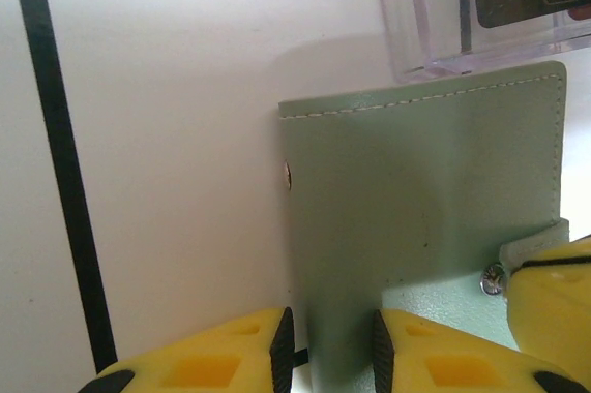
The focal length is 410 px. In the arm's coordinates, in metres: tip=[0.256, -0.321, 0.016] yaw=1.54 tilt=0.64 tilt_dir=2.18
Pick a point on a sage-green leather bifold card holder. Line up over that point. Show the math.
Sage-green leather bifold card holder: pixel (415, 178)
Spot straight below the gripper: (333, 327)
Gap right in the image ≈ 0.016 m
Gap up in the image ≈ 0.034 m
Image right, in the arm's axes = (cos(yaw), sin(yaw)) = (cos(1.54), sin(1.54)) = (0.031, 1.000)
Image up, in the arm's axes = (-sin(yaw), cos(yaw)) = (-1.000, 0.031)
Move = gap right × image right + gap up × image up = 0.016 × (0.031, 1.000) + 0.034 × (-1.000, 0.031) = (-0.034, 0.017) m
Target = tip + move = (0.256, -0.321) + (-0.034, 0.017) = (0.222, -0.304) m
Length of the move = √((-0.034)² + 0.017²) = 0.038 m
Lined up before the move (within 0.02 m)? 0.038 ≥ 0.02, so no
